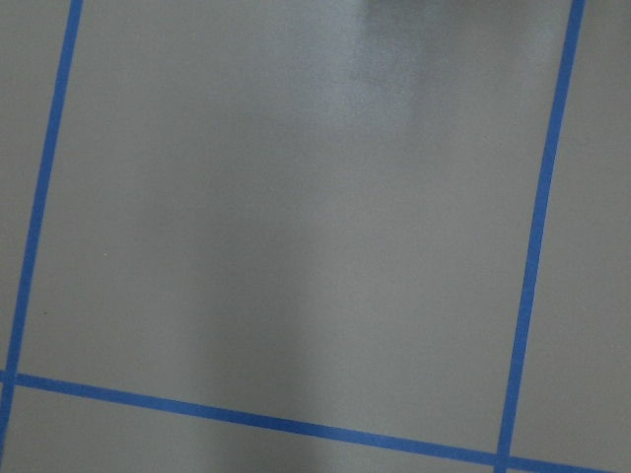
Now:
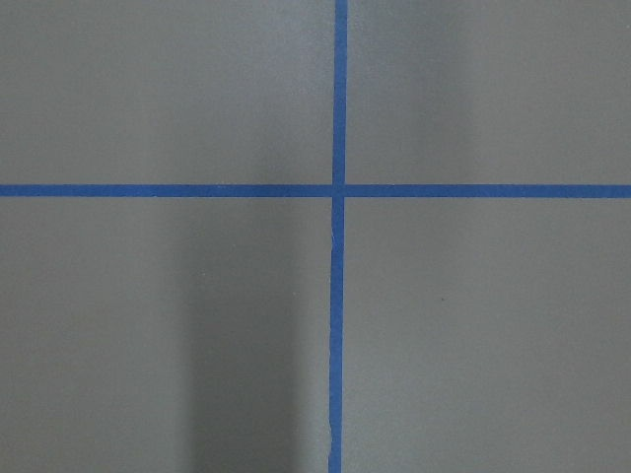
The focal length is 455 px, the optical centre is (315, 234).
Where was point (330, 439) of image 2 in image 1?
out of view
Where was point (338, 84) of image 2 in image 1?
[517, 354]
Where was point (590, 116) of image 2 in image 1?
out of view
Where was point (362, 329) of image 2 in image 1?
out of view
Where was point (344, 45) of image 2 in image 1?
[528, 316]
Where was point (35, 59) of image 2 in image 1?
[206, 271]
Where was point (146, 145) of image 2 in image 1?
[311, 382]
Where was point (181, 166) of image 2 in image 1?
[345, 409]
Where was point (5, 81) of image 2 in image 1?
[170, 288]
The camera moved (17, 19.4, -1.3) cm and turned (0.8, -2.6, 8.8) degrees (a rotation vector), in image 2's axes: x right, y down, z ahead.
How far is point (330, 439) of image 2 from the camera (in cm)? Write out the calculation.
Same point in image 1: out of view, so can't triangulate
Depth by eye ≈ 36.0 cm
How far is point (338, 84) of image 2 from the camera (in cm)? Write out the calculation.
Same point in image 1: (517, 354)
Lens distortion: small
Corrected for the turn = (517, 354) rotated by (-0.8, 2.6, -8.8) degrees = (560, 329)
Parallax in y = 329 − 84 = 245 px
Pixels from centre = 329 − 234 = 95 px
Depth = (focal length × move down − pixels from centre × move ahead) / parallax = (455 × 19.4 − 95 × (-1.3)) / 245 = (8827 − (-123.5)) / 245 = 8950.5 / 245 = 36.5 cm
